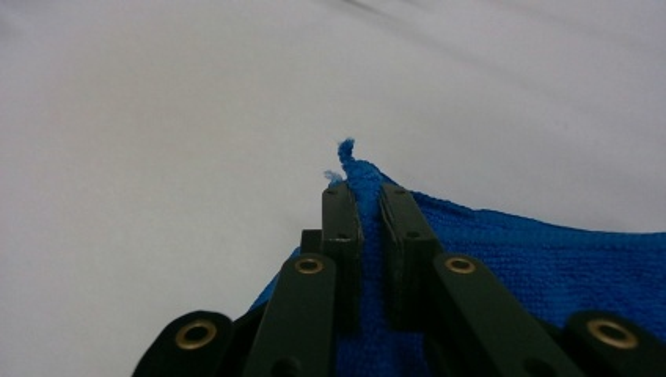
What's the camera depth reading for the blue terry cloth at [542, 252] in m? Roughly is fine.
0.11
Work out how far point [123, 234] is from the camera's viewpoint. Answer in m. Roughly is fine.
0.16
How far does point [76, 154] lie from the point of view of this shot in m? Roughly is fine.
0.19
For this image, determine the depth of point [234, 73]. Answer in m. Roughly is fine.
0.22
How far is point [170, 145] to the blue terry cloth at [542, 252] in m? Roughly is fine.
0.18
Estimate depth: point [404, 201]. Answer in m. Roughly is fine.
0.09
